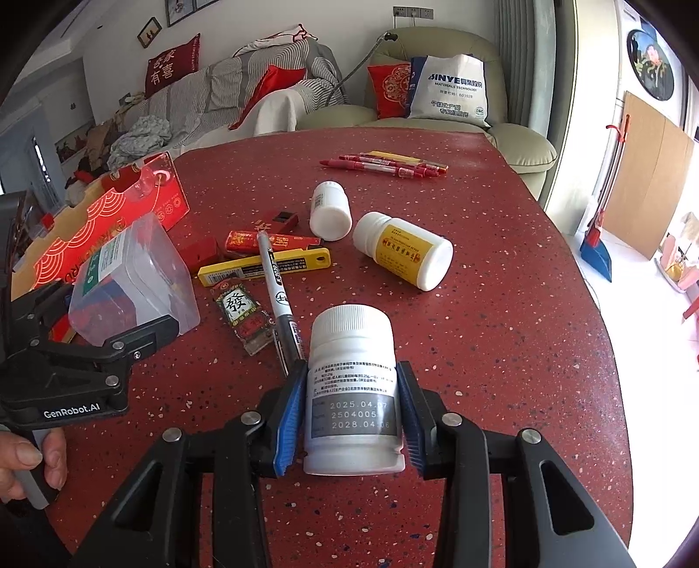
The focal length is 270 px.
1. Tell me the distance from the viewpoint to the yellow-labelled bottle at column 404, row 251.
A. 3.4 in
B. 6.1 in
B
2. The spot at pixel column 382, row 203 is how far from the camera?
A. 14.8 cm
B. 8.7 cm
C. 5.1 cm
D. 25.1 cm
D
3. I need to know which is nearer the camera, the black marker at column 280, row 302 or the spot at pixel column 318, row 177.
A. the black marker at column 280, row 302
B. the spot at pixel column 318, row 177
A
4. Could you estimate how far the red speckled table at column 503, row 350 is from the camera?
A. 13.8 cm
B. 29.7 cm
A
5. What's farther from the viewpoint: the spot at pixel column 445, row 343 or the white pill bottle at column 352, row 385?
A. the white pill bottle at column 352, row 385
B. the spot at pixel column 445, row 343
B
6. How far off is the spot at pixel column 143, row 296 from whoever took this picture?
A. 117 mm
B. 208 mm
A
